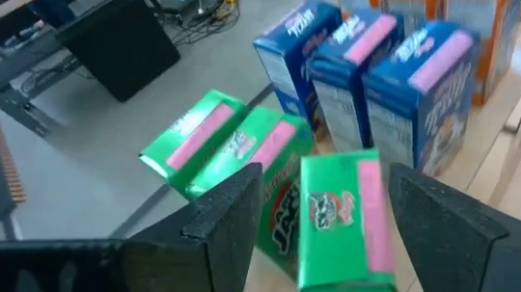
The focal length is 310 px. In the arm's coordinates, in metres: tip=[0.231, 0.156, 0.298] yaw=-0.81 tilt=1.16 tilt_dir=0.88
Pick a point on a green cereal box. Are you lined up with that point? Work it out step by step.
Green cereal box: pixel (345, 239)
Spot straight below the gripper: (346, 227)
Gap right in the image ≈ -0.001 m
Gap up in the image ≈ -0.005 m
Image right, in the arm's axes = (cos(yaw), sin(yaw)) = (cos(-0.81), sin(-0.81)) = (0.689, -0.724)
Image up, in the arm's axes = (-sin(yaw), cos(yaw)) = (0.724, 0.689)
Move = gap right * image right + gap up * image up = -0.001 * (0.689, -0.724) + (-0.005) * (0.724, 0.689) = (-0.004, -0.003) m
Target = tip + move = (0.231, 0.156) + (-0.004, -0.003) = (0.227, 0.153) m
Distance to move = sqrt((-0.004)^2 + (-0.003)^2) = 0.005 m
Lined up (within 0.02 m)? 0.005 < 0.02, so yes
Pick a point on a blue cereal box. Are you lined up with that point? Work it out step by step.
Blue cereal box: pixel (421, 83)
Spot straight below the gripper: (346, 227)
Gap right in the image ≈ 0.054 m
Gap up in the image ≈ 0.080 m
Image right, in the arm's axes = (cos(yaw), sin(yaw)) = (cos(-0.81), sin(-0.81)) = (0.689, -0.724)
Image up, in the arm's axes = (-sin(yaw), cos(yaw)) = (0.724, 0.689)
Move = gap right * image right + gap up * image up = 0.054 * (0.689, -0.724) + 0.080 * (0.724, 0.689) = (0.095, 0.016) m
Target = tip + move = (0.231, 0.156) + (0.095, 0.016) = (0.326, 0.172) m
Distance to move = sqrt(0.095^2 + 0.016^2) = 0.096 m
Lined up (within 0.02 m)? 0.096 >= 0.02, so no
